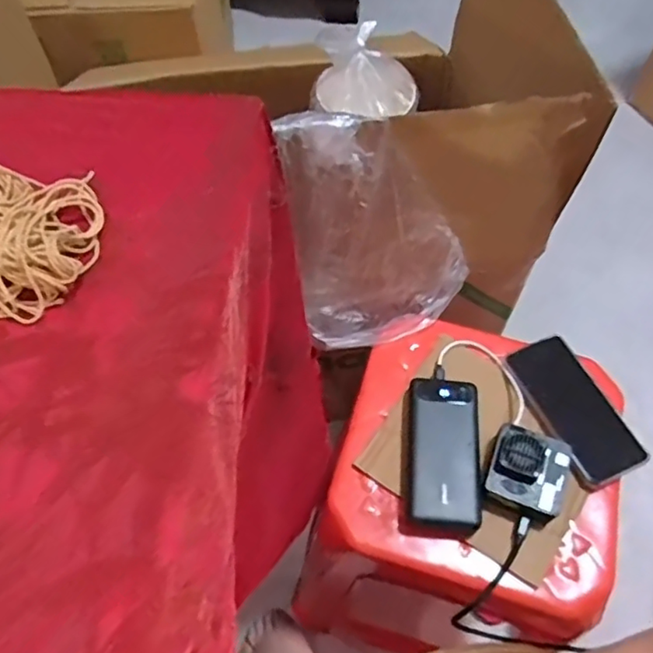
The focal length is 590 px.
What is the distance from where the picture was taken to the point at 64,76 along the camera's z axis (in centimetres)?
139.7

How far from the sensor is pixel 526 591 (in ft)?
1.847

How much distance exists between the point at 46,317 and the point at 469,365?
0.485m

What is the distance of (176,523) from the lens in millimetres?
267

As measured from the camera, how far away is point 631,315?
1.305m

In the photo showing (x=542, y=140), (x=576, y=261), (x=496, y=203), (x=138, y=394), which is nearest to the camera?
(x=138, y=394)

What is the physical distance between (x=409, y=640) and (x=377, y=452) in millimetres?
359

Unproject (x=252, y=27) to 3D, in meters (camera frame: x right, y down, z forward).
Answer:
(-0.244, -0.981, 1.938)

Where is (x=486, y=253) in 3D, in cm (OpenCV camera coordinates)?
(22.3, -10.1, 82.3)

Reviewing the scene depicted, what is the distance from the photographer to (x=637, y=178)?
1.299 m

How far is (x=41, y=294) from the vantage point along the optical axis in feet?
1.033

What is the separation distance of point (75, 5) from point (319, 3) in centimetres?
94.3

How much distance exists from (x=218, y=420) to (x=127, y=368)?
0.054 meters

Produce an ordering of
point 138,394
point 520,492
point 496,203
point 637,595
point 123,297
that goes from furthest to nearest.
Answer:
point 637,595
point 496,203
point 520,492
point 123,297
point 138,394

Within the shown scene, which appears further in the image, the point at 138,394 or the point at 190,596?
the point at 138,394

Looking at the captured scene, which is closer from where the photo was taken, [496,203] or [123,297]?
[123,297]

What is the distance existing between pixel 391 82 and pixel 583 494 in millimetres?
676

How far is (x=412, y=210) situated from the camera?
0.672m

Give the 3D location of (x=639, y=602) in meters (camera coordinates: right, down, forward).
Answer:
(0.517, 0.457, 0.976)

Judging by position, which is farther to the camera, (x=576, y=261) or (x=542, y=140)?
(x=576, y=261)

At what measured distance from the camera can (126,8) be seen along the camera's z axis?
1.163 m

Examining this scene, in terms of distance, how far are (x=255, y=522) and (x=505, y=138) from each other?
0.515m

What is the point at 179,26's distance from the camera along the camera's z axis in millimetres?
1166
